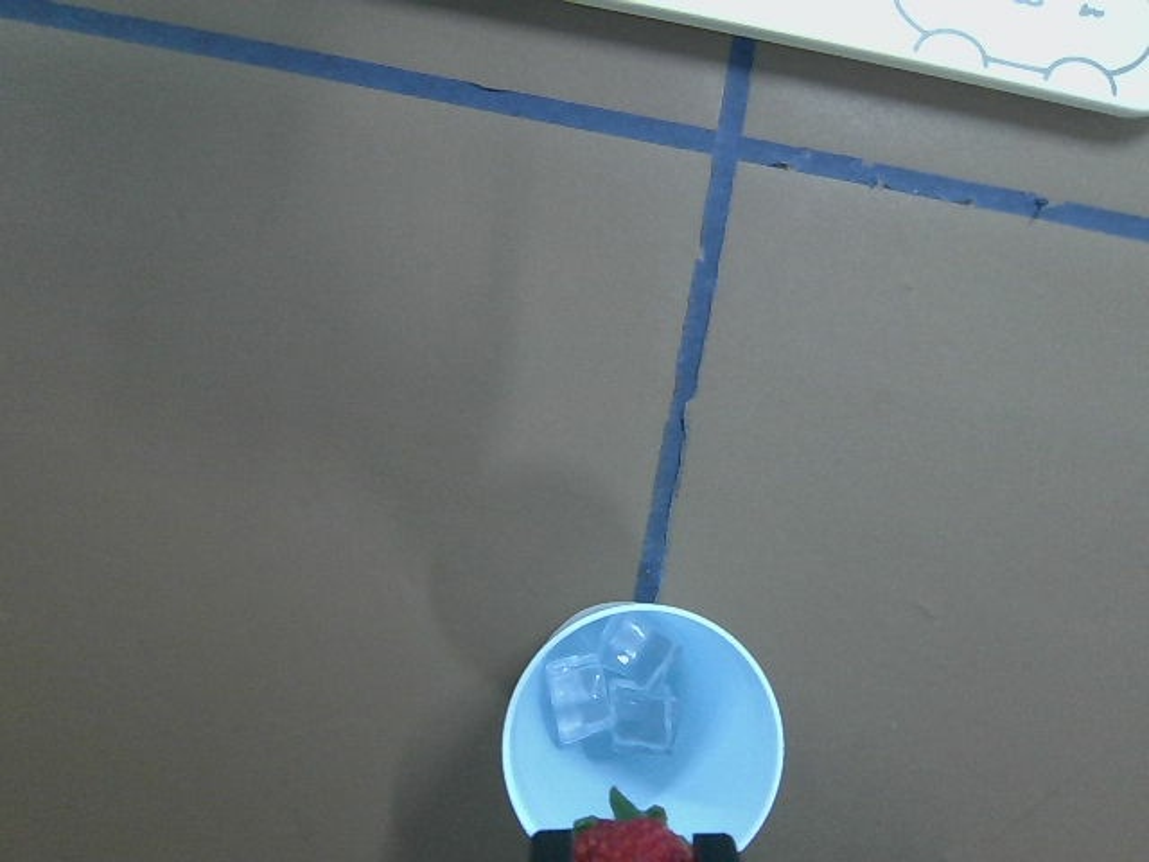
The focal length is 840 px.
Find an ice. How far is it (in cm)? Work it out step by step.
Pixel: (577, 681)
Edges: (571, 655), (587, 736)
Size in the image = √((587 − 571)² + (736 − 655)²) = 83 px
True size ≈ 2.9 cm
Depth = focal length × true size / size in the image = 840 × 2.9 / 83 = 29.3 cm
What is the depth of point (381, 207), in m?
0.318
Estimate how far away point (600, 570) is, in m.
0.314
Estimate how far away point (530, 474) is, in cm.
31.5
